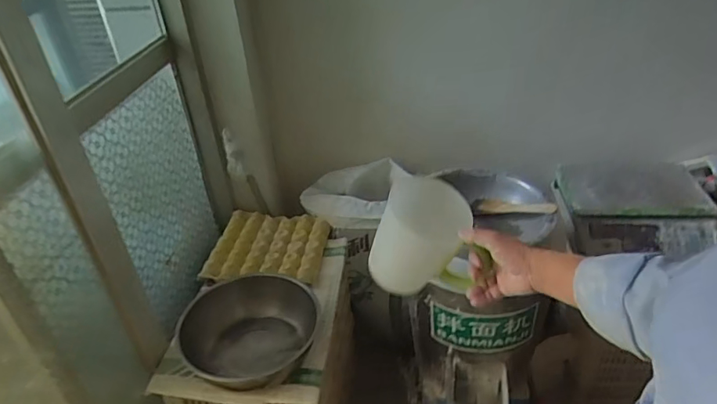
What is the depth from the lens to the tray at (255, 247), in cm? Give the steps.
Opposite edges: (198, 277), (329, 225)
True size parallel to the image plane ~ 37.1 cm
Size in pixels = sqrt((329 - 198)**2 + (277 - 225)**2) = 141 px
Focal length ~ 500 px
Depth = focal length * true size / size in pixels = 500 * 37.1 / 141 = 131.6 cm
